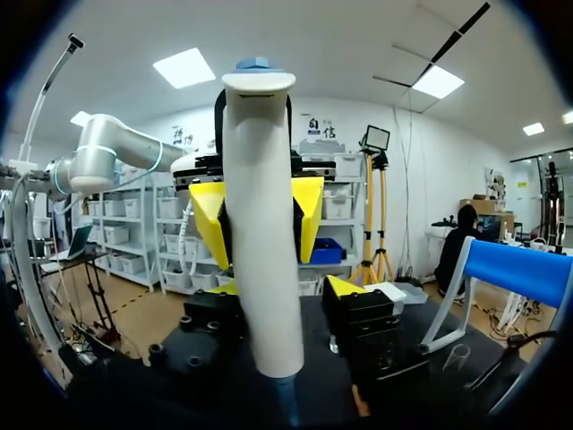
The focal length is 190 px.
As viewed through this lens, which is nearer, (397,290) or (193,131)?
(397,290)

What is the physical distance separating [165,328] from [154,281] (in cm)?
97.2

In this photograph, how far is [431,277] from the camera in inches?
81.90

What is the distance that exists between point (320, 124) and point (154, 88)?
2337mm

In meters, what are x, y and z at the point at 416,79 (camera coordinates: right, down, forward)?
(1.549, -1.588, 1.504)

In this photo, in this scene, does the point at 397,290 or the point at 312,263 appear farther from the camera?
the point at 312,263

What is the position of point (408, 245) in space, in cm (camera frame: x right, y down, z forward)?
(169.5, 52.6, 228.8)

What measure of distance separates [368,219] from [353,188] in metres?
0.607

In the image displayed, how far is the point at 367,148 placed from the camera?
62.37 inches

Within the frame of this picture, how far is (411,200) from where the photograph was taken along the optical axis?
90.59 inches

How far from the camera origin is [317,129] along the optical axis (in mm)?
2308

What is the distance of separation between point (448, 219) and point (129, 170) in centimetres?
484.2

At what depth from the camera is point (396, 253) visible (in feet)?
7.536

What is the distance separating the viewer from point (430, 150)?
2.297 meters

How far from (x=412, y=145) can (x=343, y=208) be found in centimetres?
171.5

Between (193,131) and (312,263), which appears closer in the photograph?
(312,263)

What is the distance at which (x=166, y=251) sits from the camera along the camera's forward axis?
1967 millimetres

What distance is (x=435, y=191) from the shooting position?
229.5cm

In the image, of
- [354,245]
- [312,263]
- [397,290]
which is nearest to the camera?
[397,290]

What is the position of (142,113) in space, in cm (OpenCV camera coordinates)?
(-244.5, -158.9, 211.2)

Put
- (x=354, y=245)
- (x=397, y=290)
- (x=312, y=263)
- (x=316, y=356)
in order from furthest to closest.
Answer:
(x=354, y=245) → (x=312, y=263) → (x=397, y=290) → (x=316, y=356)

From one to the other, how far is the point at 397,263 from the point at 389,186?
1.091 m

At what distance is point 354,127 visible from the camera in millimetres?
2302
